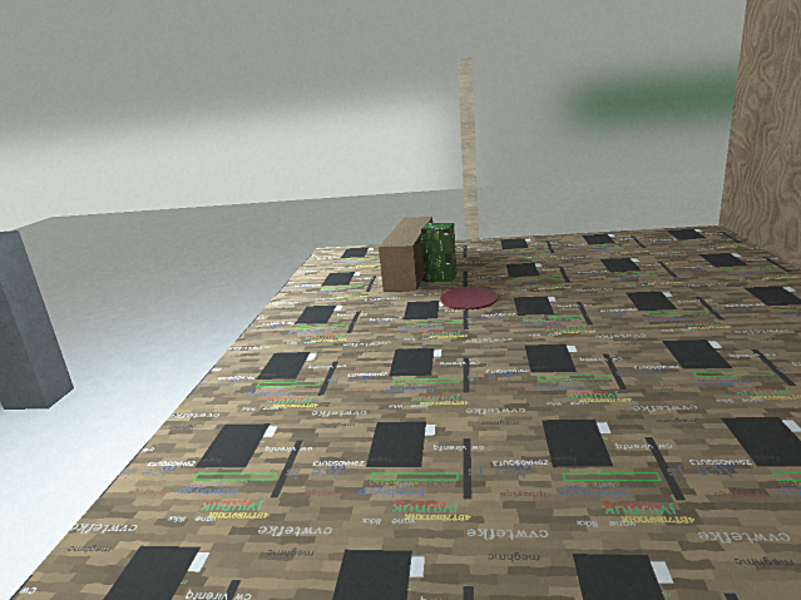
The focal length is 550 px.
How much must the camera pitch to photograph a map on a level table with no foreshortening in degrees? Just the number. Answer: 69
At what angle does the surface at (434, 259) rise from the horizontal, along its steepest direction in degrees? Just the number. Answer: 90
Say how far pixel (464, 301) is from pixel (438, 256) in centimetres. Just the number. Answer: 12.8
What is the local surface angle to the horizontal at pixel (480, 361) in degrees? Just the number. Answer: 0
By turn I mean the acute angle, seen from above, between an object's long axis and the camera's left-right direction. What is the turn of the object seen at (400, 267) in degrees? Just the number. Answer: 78
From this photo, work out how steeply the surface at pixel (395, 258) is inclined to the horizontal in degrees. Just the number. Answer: 90
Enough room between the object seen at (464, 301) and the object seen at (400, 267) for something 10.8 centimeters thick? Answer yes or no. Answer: no
